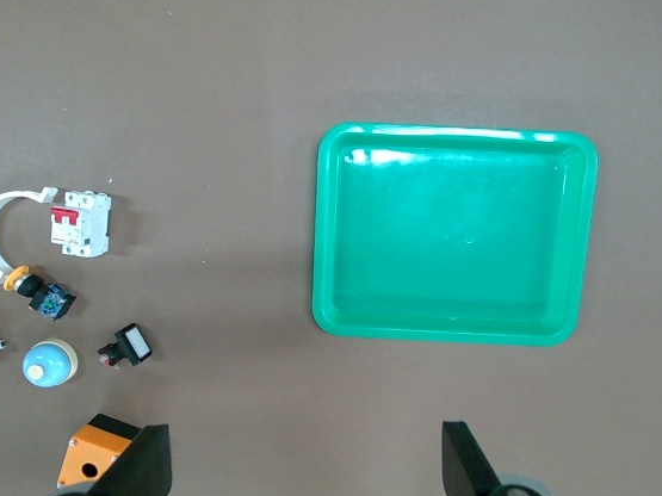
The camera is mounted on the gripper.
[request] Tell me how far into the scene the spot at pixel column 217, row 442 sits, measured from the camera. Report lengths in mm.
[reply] About 644 millimetres from the camera.
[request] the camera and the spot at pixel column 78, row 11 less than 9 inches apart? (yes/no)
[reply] No
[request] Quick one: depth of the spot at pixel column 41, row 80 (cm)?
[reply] I'd estimate 58.9 centimetres.
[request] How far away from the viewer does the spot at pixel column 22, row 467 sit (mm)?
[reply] Depth: 666 millimetres.
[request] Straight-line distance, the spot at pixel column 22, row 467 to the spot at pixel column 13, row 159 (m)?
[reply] The distance is about 0.444 metres.
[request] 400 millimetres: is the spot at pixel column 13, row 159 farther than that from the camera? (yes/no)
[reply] Yes
